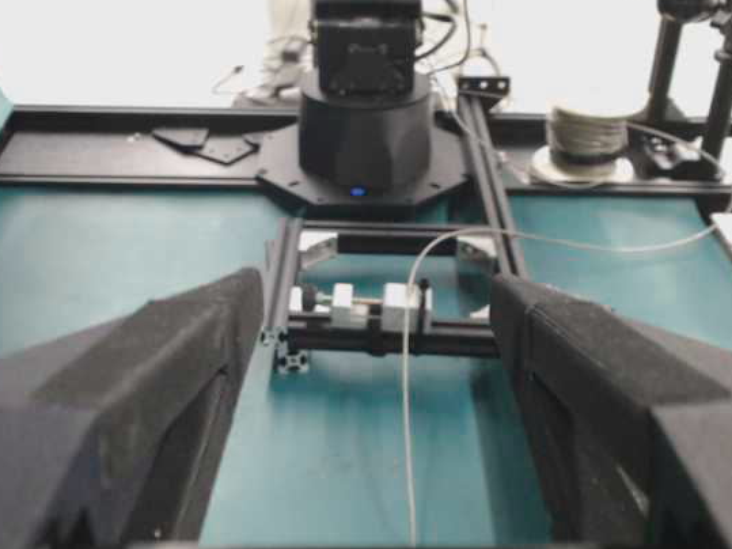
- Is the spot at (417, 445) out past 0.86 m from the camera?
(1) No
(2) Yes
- 1
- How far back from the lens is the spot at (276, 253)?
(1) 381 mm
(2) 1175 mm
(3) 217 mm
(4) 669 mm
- 4
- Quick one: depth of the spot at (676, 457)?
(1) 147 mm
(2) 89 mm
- 2
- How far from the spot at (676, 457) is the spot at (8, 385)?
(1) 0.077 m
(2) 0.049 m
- 1
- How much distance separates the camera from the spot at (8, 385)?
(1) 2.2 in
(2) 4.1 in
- 2
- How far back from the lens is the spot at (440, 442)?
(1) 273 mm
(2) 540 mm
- 2
